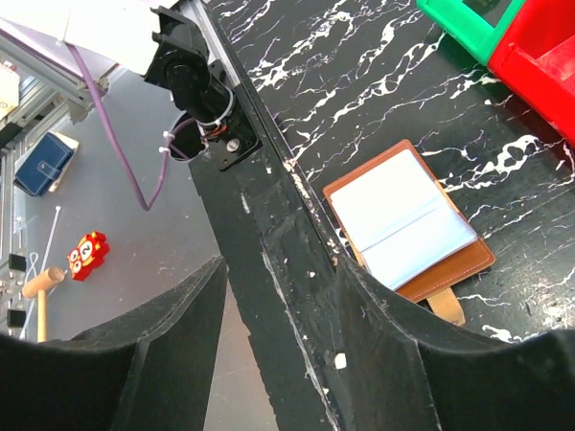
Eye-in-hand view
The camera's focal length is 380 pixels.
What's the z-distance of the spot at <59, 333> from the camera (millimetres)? ~556 millimetres
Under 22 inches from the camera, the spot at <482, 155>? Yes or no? yes
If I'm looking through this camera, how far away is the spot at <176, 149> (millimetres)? ~566 millimetres
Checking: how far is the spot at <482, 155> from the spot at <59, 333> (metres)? ~0.611 metres
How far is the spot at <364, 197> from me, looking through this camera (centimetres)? ~38.7 centimetres
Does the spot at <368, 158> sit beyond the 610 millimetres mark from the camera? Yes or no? no
